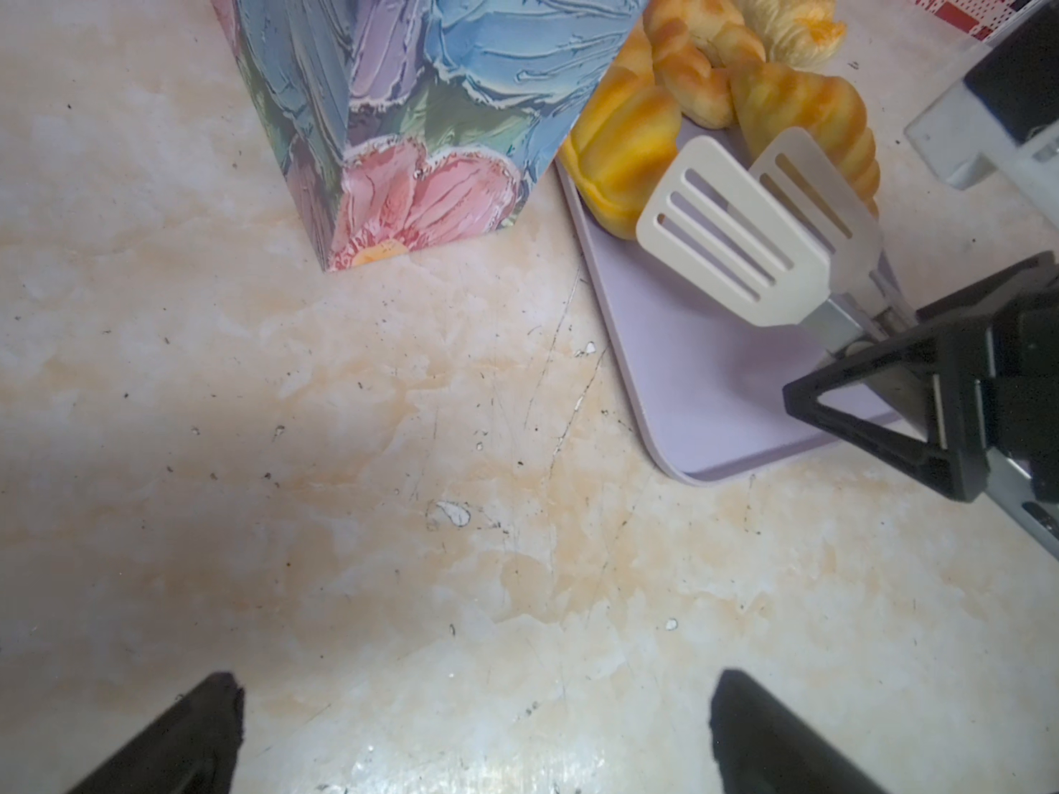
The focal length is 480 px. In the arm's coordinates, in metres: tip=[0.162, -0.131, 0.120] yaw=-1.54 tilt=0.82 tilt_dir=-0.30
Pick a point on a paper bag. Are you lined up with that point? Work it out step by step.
Paper bag: at (423, 112)
Spot straight below the gripper: (380, 642)
Gap right in the image ≈ -0.007 m (measured parallel to the ground, though from here the point appears right of the landing spot)
Gap up in the image ≈ 0.163 m
Image right, in the arm's axes = (cos(yaw), sin(yaw)) = (cos(-1.54), sin(-1.54)) = (0.031, -1.000)
Image up, in the arm's axes = (-sin(yaw), cos(yaw)) = (1.000, 0.031)
Move = gap right · image right + gap up · image up = -0.007 · (0.031, -1.000) + 0.163 · (1.000, 0.031) = (0.163, 0.012) m
New position = tip + move = (0.162, -0.131) + (0.163, 0.012) = (0.325, -0.119) m
Length of the move = √(0.163² + 0.012²) = 0.163 m
Lined up (within 0.02 m)? 0.163 ≥ 0.02, so no
